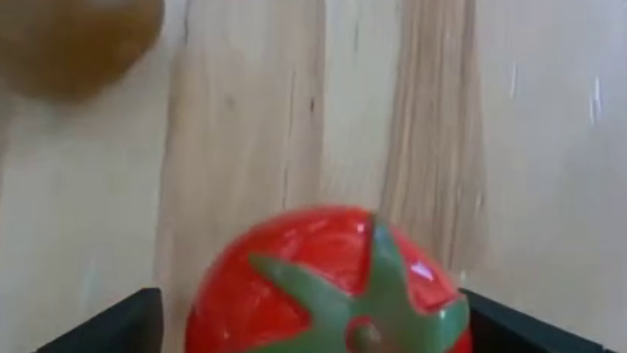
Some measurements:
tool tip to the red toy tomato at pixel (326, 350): 2.8 centimetres
